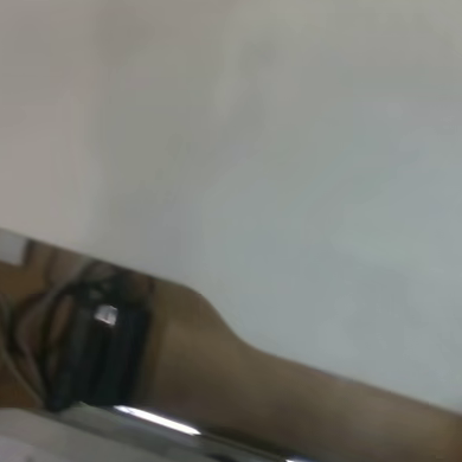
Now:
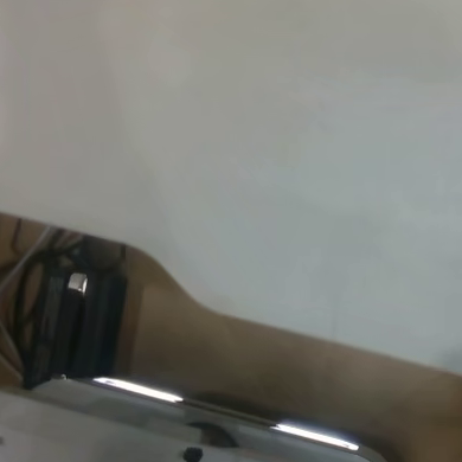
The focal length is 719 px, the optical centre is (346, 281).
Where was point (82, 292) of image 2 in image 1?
[109, 323]
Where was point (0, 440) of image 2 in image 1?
[29, 459]
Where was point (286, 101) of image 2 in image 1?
[326, 163]
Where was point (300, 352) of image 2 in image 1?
[314, 393]
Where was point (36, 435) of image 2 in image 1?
[63, 457]
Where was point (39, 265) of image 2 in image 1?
[69, 296]
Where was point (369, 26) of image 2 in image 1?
[403, 101]
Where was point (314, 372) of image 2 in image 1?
[326, 413]
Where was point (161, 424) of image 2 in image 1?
[181, 454]
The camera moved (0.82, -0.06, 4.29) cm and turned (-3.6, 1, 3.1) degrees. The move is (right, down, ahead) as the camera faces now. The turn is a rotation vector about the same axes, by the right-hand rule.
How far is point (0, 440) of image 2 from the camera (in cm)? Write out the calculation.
Match in image 1: (29, 459)
Lens distortion: small
With the camera's turn undone = (29, 459) rotated by (3.6, -1, -3.1) degrees = (27, 430)
Shift in x = 27 - 0 = 27 px
Pixels from centre = 27 - 346 = -319 px
Depth = (focal length × move right - pixels from centre × move ahead) / shift = (719 × 0.82 - (-319) × 4.29) / 27 = (589.58 - (-1368.51)) / 27 = 1958.09 / 27 = 72.5 cm
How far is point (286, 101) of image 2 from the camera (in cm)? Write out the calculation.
Match in image 1: (326, 163)
Lens distortion: small
With the camera's turn undone = (326, 163) rotated by (3.6, -1, -3.1) degrees = (305, 118)
Shift in x = 305 - 286 = 19 px
Pixels from centre = 305 - 346 = -41 px
Depth = (focal length × move right - pixels from centre × move ahead) / shift = (719 × 0.82 - (-41) × 4.29) / 19 = (589.58 - (-175.89)) / 19 = 765.47 / 19 = 40.3 cm
